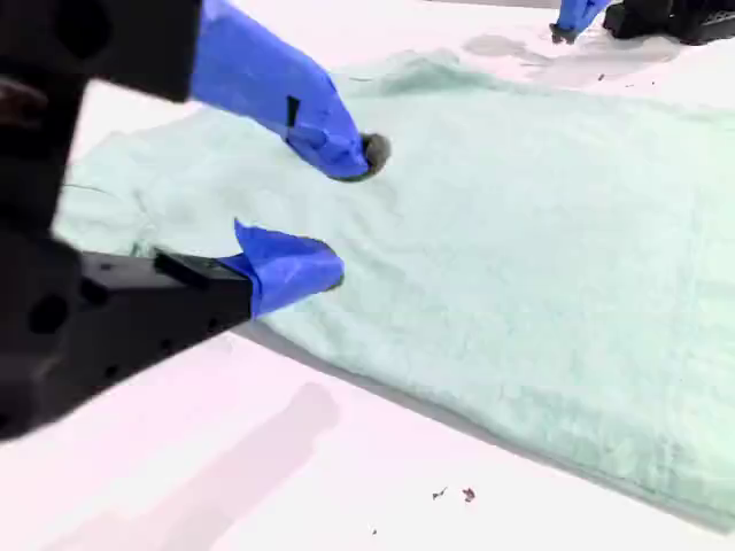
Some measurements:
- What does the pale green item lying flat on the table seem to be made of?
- Fabric
- distance camera the spot at x=190, y=488
Tell me briefly.
- Estimated at 0.185m.
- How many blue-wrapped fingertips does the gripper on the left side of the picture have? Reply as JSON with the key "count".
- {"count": 2}
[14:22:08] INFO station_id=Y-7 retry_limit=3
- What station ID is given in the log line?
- Y-7
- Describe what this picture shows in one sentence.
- A dark gripper with blue tape on its fingertips is held over a pale green cloth spread on a white surface, with part of another blue-tipped gripper at the top right.
